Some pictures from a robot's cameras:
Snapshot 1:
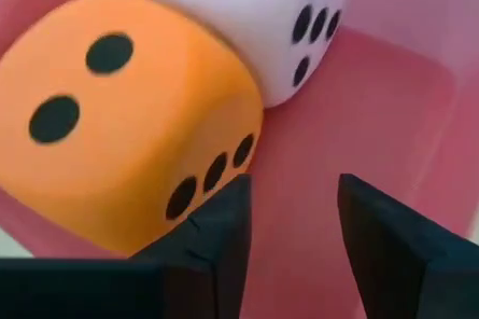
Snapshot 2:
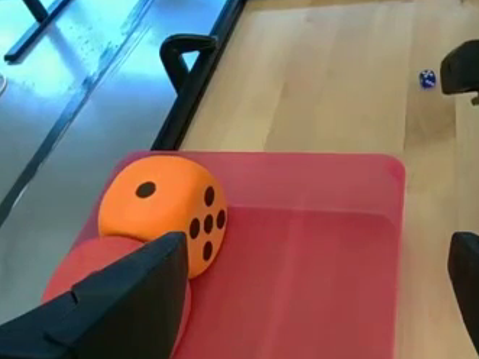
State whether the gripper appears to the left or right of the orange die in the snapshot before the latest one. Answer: right
